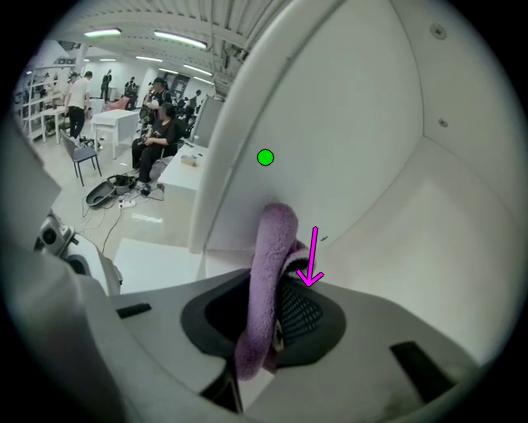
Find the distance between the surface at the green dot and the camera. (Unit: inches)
3
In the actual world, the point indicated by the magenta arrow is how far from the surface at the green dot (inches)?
3
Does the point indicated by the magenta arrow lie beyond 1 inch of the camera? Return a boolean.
true
